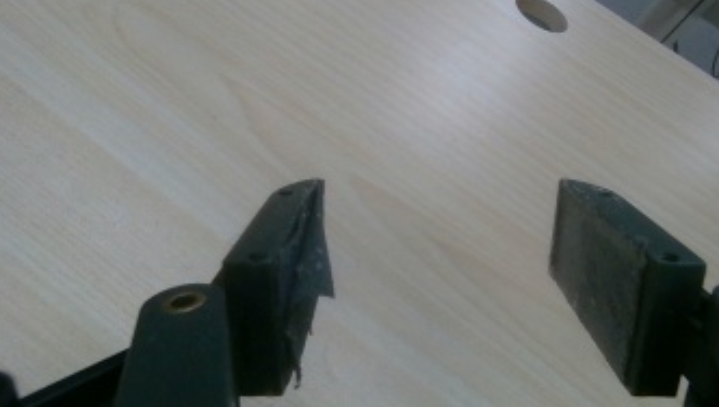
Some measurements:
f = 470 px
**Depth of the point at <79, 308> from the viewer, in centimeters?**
17 centimeters from the camera.

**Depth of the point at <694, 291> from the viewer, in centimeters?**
7 centimeters from the camera.

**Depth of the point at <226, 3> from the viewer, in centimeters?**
28 centimeters from the camera.

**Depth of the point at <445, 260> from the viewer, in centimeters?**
22 centimeters from the camera.

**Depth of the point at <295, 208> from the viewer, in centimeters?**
9 centimeters from the camera.

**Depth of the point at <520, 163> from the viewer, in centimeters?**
28 centimeters from the camera.

